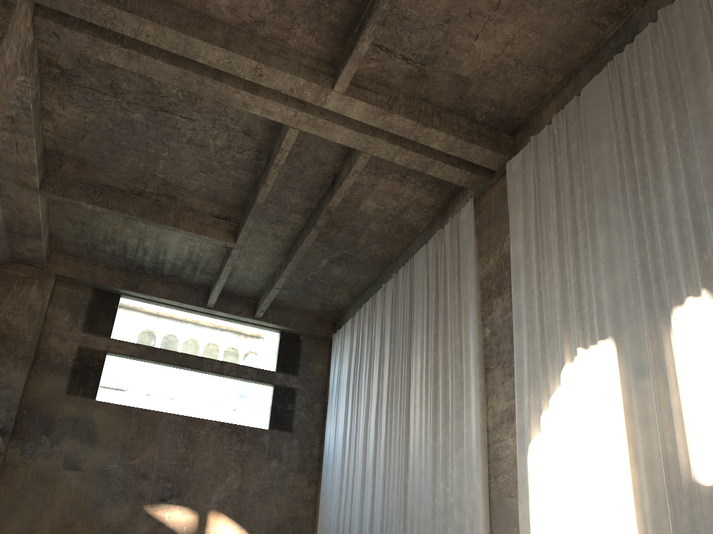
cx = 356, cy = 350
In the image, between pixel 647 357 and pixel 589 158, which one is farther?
pixel 589 158

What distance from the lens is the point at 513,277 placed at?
10.2m

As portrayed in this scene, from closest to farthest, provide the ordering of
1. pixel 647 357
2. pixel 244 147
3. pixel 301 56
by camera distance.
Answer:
pixel 647 357, pixel 301 56, pixel 244 147

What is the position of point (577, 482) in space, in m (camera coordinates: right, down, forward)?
(2.85, 1.71, 7.89)

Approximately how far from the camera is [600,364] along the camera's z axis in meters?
7.89

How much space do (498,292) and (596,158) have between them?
2.82 metres

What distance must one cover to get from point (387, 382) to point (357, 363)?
224 cm

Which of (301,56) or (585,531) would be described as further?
(301,56)

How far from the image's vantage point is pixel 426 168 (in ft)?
38.2

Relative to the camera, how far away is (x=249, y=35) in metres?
9.74

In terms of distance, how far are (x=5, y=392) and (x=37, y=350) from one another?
140 cm

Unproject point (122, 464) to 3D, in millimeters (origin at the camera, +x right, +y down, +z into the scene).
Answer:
(-5994, 2942, 15701)

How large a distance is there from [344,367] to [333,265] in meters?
2.88

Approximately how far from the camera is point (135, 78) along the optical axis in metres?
10.8

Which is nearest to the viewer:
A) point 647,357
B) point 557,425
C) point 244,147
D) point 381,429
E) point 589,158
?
point 647,357

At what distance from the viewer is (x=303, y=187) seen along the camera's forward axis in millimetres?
13265

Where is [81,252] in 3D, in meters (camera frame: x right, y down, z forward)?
(-7.37, -2.60, 16.41)

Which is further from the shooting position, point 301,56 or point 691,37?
point 301,56

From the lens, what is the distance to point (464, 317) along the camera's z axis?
11.4 m

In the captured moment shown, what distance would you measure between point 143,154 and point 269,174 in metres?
2.77

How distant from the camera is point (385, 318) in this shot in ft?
49.4

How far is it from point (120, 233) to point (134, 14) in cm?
728

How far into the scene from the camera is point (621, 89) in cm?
866
